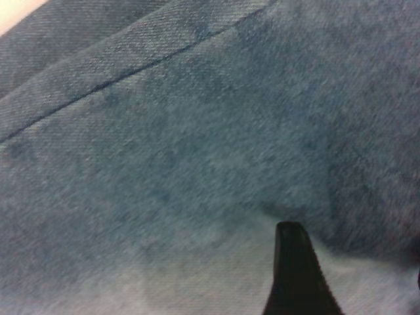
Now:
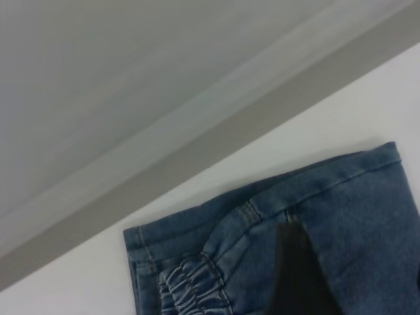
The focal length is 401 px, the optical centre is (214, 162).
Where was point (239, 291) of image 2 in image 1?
out of view
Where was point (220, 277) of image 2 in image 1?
out of view
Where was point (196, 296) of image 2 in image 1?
out of view
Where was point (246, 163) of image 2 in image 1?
out of view
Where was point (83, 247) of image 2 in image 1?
out of view
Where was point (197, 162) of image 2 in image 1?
out of view
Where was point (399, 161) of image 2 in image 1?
out of view
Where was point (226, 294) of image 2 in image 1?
out of view
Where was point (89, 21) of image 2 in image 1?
out of view
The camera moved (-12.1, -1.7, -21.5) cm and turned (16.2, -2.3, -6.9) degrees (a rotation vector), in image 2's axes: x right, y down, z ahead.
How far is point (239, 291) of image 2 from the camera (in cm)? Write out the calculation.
Match in image 1: out of view, so can't triangulate
Estimated depth ≈ 36.9 cm
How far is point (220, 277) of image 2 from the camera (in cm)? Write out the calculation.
Match in image 1: out of view, so can't triangulate
Estimated depth ≈ 37.4 cm
